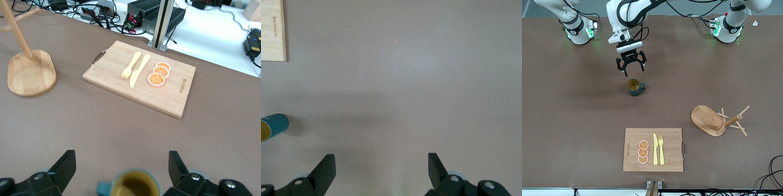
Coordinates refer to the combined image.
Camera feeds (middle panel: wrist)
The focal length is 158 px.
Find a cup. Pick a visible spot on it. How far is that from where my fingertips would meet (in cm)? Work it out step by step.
Where the fingertips would meet: pixel (382, 156), depth ≈ 16.4 cm
Cup: pixel (273, 126), depth ≈ 54.3 cm
Forward = object depth - fingertip depth = 54.3 - 16.4 = 37.9 cm
Right of the fingertips ≈ -40.2 cm
Down from the fingertips ≈ 3.7 cm
Straight-line distance = sqrt(forward^2 + right^2 + down^2) = sqrt(37.9^2 + (-40.2)^2 + 3.7^2) = 55.4 cm
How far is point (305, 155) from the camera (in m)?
0.66
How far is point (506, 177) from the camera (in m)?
0.67
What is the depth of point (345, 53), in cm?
59.3
